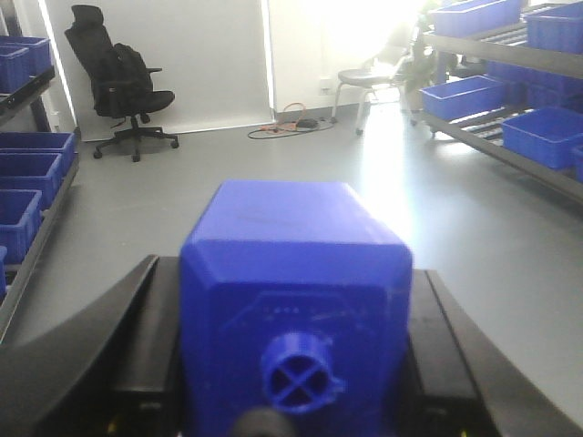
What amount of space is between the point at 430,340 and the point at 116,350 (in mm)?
56

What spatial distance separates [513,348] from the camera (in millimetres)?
1460

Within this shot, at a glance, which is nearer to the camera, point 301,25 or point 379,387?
point 379,387

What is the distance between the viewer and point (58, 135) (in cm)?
270.5

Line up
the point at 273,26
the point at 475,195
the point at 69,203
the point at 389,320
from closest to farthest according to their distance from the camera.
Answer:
the point at 389,320
the point at 475,195
the point at 69,203
the point at 273,26

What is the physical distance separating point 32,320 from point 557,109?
8.839 ft

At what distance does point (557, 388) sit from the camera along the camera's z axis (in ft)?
4.286

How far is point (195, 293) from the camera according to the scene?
0.252ft

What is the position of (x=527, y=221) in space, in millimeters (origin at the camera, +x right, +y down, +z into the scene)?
(1186, 113, 2175)

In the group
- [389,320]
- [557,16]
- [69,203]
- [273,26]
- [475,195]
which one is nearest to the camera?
[389,320]

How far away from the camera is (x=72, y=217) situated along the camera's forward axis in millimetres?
2588

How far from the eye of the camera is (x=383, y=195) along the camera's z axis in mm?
2571

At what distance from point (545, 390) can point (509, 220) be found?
41.75 inches

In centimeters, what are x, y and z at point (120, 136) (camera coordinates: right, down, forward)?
(-130.6, -50.7, 367.2)

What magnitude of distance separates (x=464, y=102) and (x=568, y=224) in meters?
1.174

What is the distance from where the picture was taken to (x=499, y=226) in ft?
7.067

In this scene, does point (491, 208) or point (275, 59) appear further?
point (275, 59)

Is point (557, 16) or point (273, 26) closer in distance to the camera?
point (557, 16)

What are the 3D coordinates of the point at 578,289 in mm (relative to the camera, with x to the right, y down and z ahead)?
(1111, 343, 1687)

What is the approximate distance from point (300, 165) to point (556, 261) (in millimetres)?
1683

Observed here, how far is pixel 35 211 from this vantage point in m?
1.899

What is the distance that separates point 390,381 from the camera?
0.080 metres

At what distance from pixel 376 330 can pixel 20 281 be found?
1847 mm
